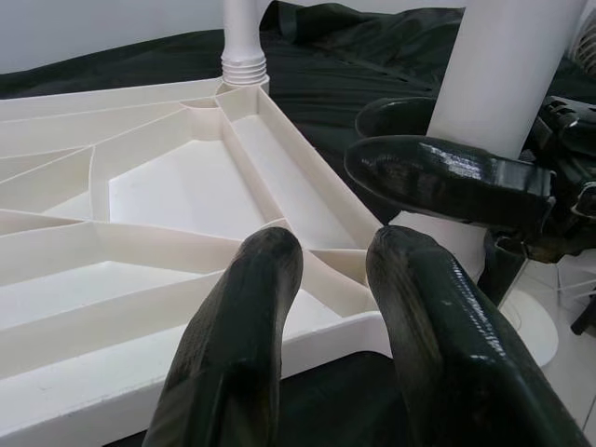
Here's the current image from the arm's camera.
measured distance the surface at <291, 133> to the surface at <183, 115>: 9.4 cm
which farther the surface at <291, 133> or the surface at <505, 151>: the surface at <291, 133>
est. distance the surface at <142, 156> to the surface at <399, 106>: 20.0 cm
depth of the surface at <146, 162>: 28.8 cm
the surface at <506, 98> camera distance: 12.3 cm
